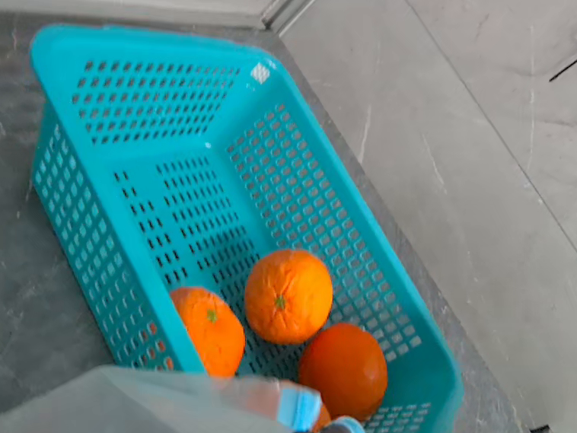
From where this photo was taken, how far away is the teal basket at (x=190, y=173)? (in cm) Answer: It's about 49.1 cm away.
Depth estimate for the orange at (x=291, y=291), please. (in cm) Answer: Around 40.9 cm.
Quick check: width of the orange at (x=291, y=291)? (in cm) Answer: 7.2 cm
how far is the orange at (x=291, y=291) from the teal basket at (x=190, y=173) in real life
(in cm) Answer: roughly 15.8 cm
